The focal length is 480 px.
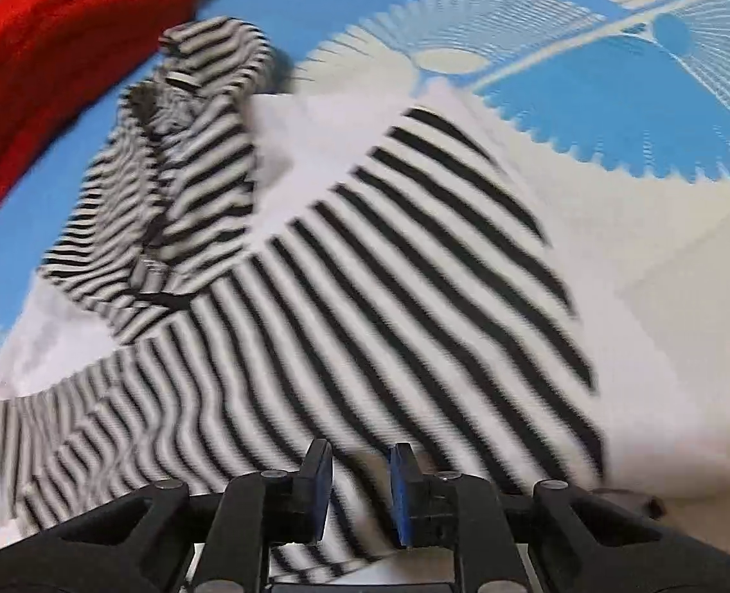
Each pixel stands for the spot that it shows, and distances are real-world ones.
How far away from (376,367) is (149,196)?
26.9 centimetres

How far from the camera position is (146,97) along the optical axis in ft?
1.429

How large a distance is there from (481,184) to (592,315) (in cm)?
8.5

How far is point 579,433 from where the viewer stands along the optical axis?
0.166m

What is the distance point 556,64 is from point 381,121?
0.416 ft

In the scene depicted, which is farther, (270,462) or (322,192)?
(322,192)

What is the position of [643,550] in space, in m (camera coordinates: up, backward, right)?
(-0.038, -0.057, 0.043)

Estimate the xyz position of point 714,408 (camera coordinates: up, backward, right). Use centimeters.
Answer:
(-4.1, -15.3, 14.3)

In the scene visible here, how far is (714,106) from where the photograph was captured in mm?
216

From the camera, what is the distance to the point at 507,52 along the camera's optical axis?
302 mm

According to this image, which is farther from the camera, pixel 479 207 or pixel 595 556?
pixel 479 207

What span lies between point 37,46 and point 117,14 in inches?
4.87

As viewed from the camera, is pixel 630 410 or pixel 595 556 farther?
pixel 630 410

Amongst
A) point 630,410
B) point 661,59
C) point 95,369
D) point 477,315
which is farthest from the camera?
point 95,369

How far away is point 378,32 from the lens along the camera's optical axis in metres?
0.377

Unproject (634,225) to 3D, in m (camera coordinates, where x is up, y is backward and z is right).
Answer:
(0.037, -0.206, 0.130)

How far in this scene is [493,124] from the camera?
273 mm

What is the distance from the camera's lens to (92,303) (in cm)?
34.4

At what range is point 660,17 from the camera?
26.6 cm

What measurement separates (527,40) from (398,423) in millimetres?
282

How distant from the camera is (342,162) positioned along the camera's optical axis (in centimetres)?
30.0

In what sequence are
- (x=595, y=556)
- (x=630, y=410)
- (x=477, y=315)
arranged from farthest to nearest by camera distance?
(x=477, y=315) → (x=630, y=410) → (x=595, y=556)

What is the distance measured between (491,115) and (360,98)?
93mm
